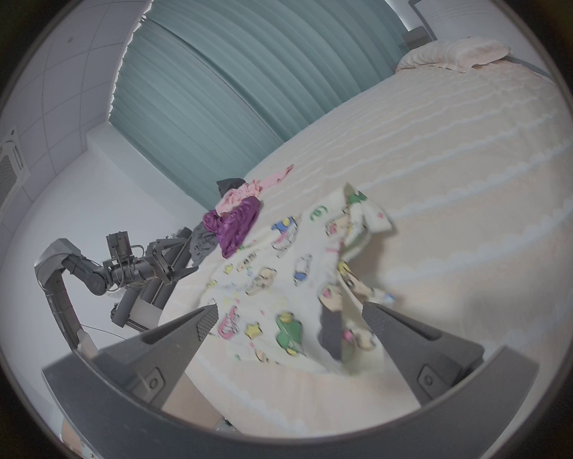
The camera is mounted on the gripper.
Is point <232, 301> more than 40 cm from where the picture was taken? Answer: No.
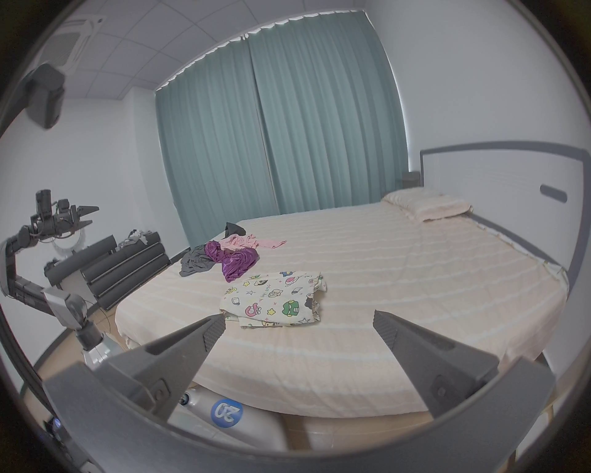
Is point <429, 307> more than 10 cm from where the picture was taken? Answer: Yes.
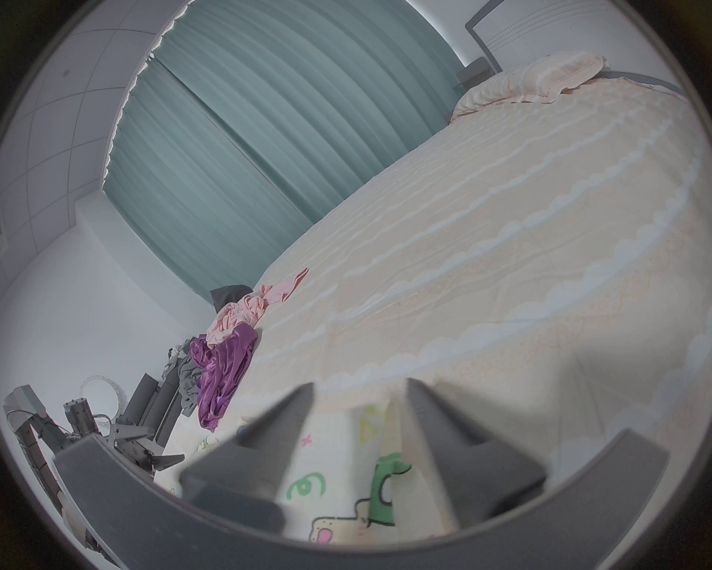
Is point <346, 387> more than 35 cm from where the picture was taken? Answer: No.
